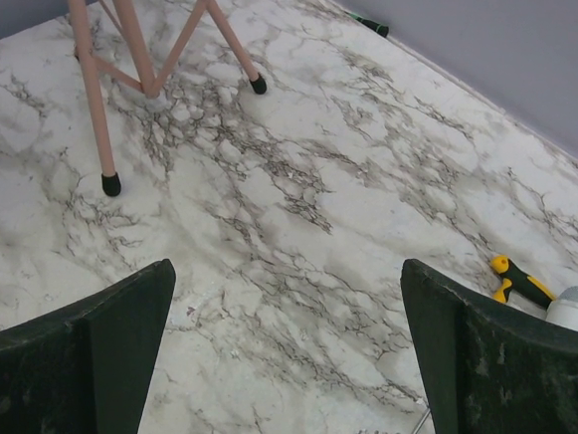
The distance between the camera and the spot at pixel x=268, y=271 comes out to 415 mm.
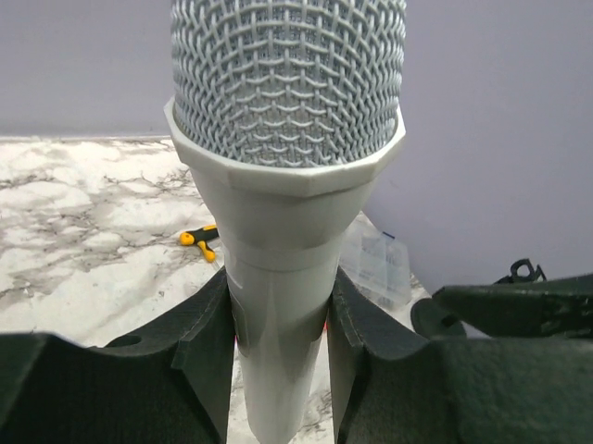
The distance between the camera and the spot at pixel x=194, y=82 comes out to 68 mm.
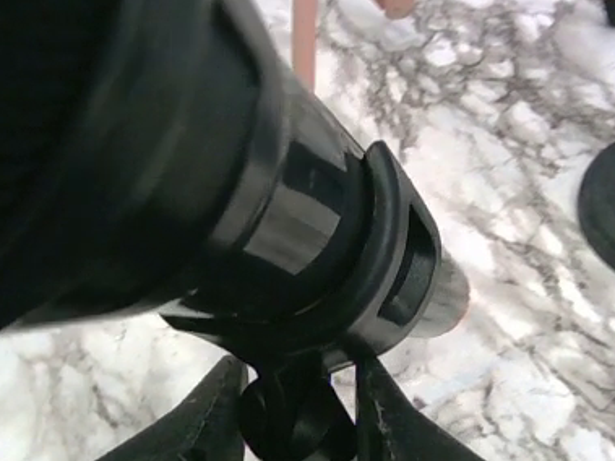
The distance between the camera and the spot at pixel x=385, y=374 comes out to 126 mm.
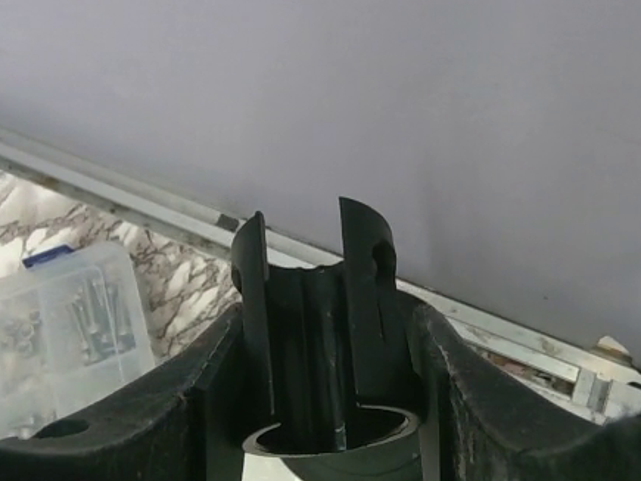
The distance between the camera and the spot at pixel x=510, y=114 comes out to 199 mm.
